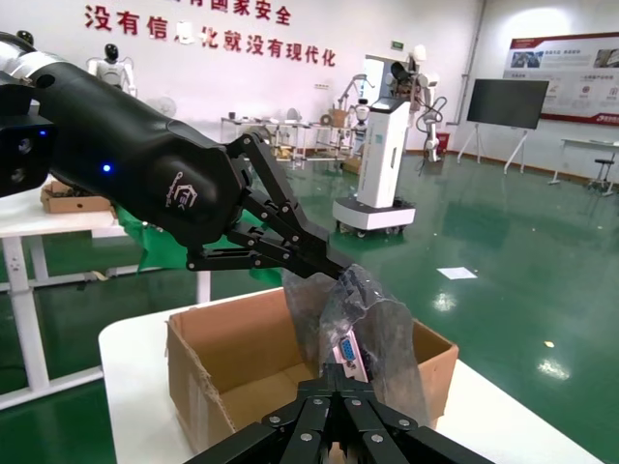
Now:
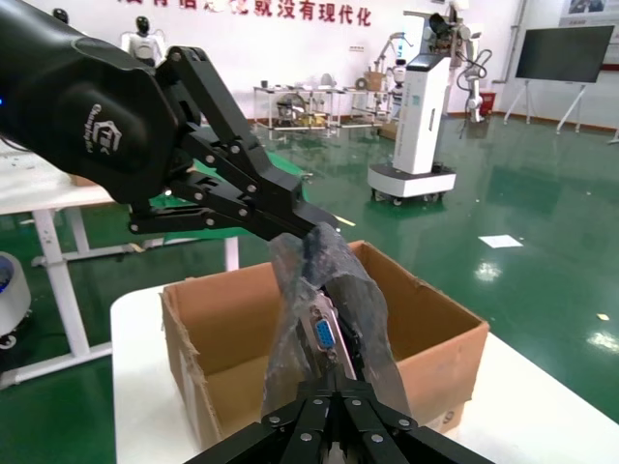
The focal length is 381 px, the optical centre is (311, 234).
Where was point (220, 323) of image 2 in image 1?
[217, 349]
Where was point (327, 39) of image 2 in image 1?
[293, 75]
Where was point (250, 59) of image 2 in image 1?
[218, 91]
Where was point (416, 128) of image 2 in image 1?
[379, 165]
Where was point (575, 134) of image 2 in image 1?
[520, 175]
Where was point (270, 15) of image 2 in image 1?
[239, 51]
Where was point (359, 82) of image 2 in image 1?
[324, 118]
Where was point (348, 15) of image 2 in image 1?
[314, 56]
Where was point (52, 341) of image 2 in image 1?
[6, 375]
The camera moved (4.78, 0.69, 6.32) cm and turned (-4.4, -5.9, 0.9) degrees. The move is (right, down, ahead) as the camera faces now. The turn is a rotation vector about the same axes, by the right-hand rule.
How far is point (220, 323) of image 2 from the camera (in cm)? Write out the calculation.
Same point in image 1: (217, 349)
Lens distortion: small
Corrected for the turn = (217, 349) rotated by (4.4, 5.9, -0.9) degrees = (261, 317)
Parallax in x = 261 - 220 = 41 px
Pixels from centre = 261 - 311 = -50 px
Depth = (focal length * move right - pixels from centre * move ahead) / parallax = (381 * 4.78 - (-50) * 6.32) / 41 = (1821.18 - (-316)) / 41 = 2137.18 / 41 = 52.1 cm
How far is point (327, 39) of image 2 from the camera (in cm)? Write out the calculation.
Same point in image 1: (293, 75)
Lens distortion: small
Corrected for the turn = (293, 75) rotated by (4.4, 5.9, -0.9) degrees = (330, 39)
Parallax in x = 330 - 327 = 3 px, too small to triangulate
Estimated depth: about 591.7 cm
